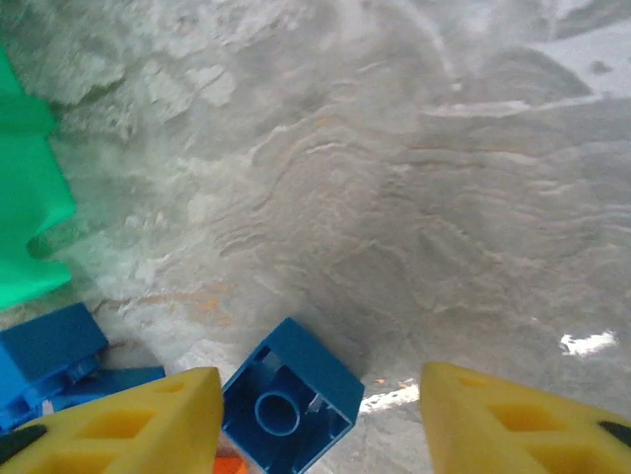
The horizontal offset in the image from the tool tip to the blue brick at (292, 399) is 0.8 centimetres to the left.
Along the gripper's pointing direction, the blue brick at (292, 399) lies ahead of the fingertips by 0.6 centimetres.
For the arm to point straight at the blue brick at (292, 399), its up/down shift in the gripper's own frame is 1.2 centimetres down.
